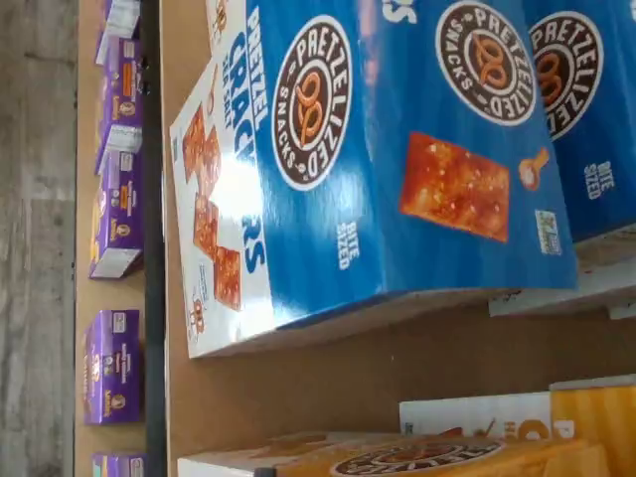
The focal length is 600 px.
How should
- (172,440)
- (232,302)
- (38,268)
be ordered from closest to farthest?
(232,302) → (172,440) → (38,268)

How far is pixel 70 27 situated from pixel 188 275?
0.985 metres

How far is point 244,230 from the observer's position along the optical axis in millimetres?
248

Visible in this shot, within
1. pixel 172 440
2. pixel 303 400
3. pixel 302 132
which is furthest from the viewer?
pixel 303 400

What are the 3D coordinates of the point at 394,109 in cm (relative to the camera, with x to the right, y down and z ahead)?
(1.9, -3.9, 16.7)

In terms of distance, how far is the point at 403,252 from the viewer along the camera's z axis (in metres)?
0.157

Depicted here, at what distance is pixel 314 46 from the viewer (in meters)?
0.199

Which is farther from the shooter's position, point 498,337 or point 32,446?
point 32,446

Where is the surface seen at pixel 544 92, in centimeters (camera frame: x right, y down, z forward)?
(9.4, -6.7, 26.0)

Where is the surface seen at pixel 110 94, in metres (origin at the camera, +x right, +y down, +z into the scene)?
(-0.298, -0.213, 0.834)

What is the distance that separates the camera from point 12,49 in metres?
1.064

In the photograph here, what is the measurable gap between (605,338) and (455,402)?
0.223 meters

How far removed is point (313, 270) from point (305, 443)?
0.112 meters

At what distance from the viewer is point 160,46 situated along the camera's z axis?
38.5cm

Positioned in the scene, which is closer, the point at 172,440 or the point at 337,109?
the point at 337,109

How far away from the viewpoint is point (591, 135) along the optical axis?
23.7 centimetres

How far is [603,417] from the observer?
0.801 ft

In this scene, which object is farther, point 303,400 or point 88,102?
point 88,102

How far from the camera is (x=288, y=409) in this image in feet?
1.162

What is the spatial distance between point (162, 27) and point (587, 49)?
260 millimetres

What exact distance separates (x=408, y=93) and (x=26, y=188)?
99.5cm

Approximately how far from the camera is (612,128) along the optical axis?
229 mm
